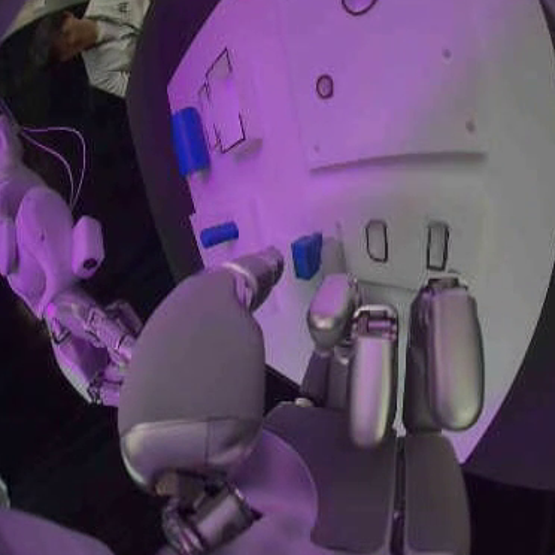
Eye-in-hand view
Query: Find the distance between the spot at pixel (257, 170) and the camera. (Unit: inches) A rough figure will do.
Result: It's 7 inches away.
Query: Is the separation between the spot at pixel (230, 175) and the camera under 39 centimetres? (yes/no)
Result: yes
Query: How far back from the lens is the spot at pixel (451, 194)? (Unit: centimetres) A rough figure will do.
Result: It's roughly 8 centimetres from the lens.
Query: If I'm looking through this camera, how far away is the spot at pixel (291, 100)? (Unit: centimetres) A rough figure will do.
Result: That's 12 centimetres.
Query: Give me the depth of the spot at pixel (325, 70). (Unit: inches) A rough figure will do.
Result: Maybe 4 inches.
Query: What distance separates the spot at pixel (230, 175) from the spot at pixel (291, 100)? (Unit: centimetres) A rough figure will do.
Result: 9 centimetres or so.
